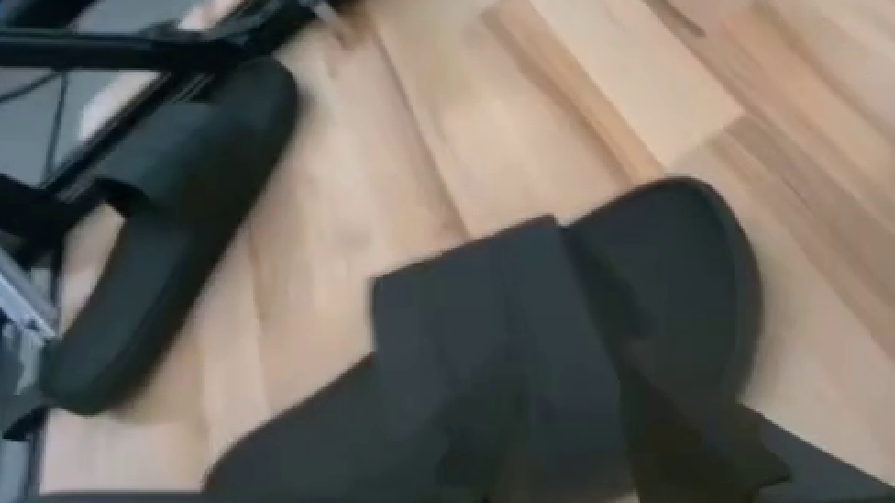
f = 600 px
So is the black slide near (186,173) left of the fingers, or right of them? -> Left, I think.
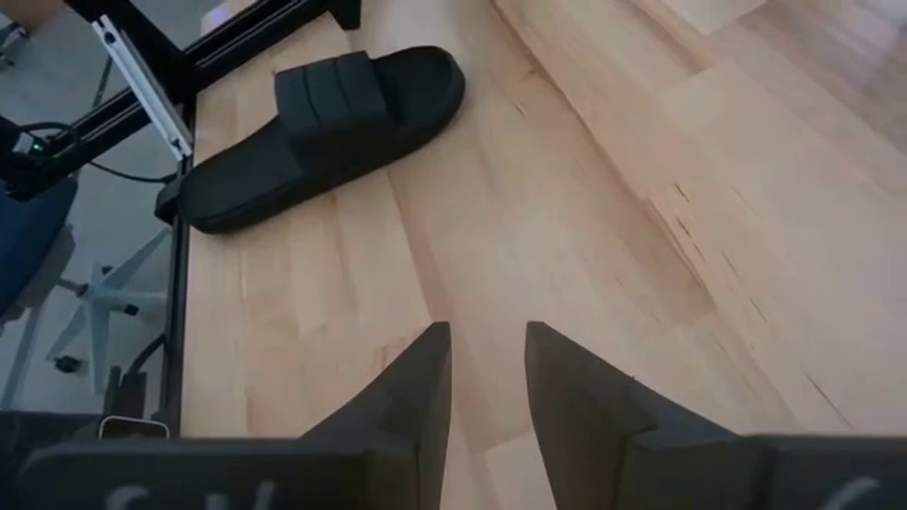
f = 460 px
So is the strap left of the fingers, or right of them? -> Left, I think.
